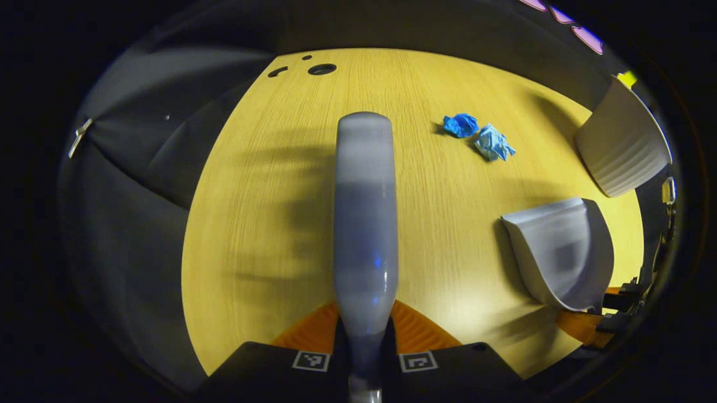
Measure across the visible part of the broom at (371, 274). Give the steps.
Actual size ~ 3.4 cm
Edges: (333, 274), (398, 274)
Size in pixels = 398 - 333 = 65 px
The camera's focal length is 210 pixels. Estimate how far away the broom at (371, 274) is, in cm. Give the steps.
Distance = focal length * actual size / size in pixels = 210 * 3.4 / 65 = 11.0 cm
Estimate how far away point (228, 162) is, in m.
0.227
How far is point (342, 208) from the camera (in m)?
0.109
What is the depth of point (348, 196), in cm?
11.0
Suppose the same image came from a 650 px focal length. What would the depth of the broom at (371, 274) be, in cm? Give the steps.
Distance = focal length * actual size / size in pixels = 650 * 3.4 / 65 = 34.0 cm
